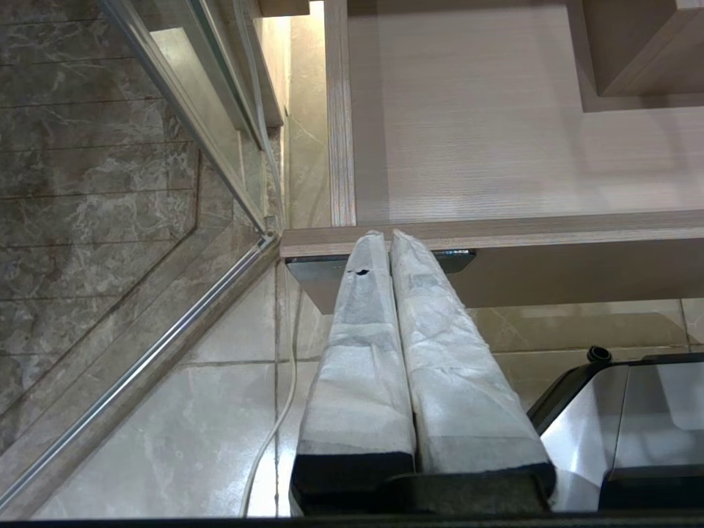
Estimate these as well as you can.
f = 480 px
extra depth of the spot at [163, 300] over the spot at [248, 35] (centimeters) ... 14.9
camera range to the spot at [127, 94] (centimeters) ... 75.9
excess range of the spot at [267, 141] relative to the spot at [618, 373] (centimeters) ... 27.5
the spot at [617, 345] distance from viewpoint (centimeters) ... 66.2
